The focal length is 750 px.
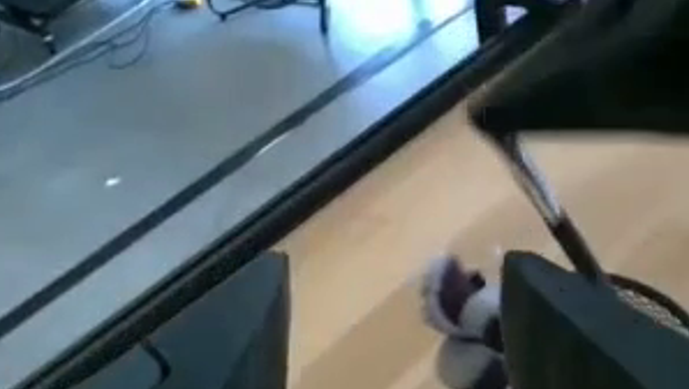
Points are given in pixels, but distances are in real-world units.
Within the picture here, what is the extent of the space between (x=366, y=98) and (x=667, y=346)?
2.44 m

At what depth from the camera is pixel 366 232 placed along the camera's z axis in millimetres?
519

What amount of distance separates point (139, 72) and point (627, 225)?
2.80 metres

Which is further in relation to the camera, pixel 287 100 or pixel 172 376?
pixel 287 100

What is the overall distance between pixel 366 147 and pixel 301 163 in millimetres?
1723

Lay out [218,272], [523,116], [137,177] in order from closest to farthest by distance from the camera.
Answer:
[523,116] < [218,272] < [137,177]

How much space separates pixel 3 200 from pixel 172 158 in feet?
2.02

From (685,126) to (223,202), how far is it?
2.03 meters

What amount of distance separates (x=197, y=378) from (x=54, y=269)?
2245mm

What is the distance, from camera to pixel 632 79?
9.11 inches

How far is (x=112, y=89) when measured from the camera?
9.750 feet

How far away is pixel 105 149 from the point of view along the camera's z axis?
8.599ft

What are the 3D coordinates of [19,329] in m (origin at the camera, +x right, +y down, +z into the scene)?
(-0.872, 0.362, 1.981)

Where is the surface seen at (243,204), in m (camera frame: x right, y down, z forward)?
(-0.295, 0.029, 2.179)

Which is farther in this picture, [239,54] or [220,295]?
[239,54]

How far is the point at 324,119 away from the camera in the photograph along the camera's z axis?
2.45 metres

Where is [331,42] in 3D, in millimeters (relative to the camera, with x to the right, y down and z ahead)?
(-52, -580, 2851)

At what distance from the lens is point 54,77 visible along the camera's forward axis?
10.538 ft

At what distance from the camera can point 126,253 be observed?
6.977 ft

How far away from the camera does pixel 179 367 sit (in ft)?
0.23

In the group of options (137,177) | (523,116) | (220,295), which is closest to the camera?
(220,295)

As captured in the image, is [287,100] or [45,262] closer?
[45,262]

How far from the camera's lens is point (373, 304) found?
46.6cm
